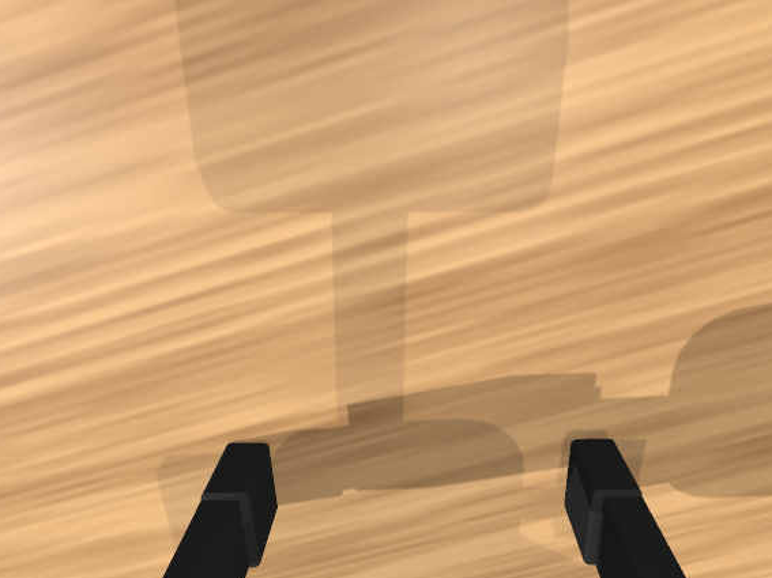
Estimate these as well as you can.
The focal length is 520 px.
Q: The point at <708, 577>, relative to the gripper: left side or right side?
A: Right
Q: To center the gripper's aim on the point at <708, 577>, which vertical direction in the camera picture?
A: Down
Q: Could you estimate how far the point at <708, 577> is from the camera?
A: 14cm
